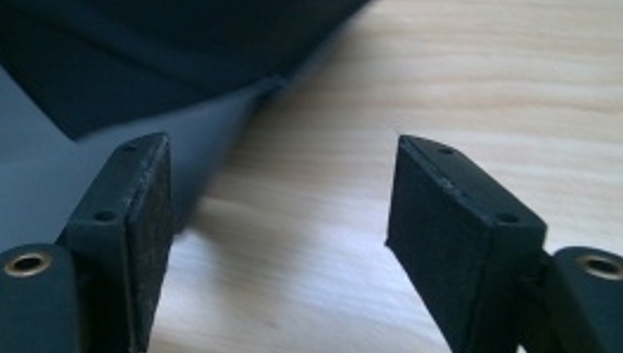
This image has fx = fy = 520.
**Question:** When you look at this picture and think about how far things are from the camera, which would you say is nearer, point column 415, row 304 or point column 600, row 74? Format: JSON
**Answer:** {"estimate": "point column 415, row 304"}

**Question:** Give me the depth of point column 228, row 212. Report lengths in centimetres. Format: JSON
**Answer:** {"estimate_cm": 18.9}

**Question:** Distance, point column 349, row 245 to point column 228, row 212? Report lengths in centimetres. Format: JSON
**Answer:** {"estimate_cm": 4.5}

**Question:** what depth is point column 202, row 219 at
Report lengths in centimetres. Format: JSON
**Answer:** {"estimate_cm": 18.6}

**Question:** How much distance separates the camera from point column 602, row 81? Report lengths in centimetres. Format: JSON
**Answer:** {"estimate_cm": 23.3}

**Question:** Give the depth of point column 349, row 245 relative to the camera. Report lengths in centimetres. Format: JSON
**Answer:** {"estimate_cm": 18.5}

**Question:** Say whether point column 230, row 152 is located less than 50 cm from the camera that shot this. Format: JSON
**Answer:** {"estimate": true}

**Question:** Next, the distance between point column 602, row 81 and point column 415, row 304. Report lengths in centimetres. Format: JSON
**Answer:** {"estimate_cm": 13.3}

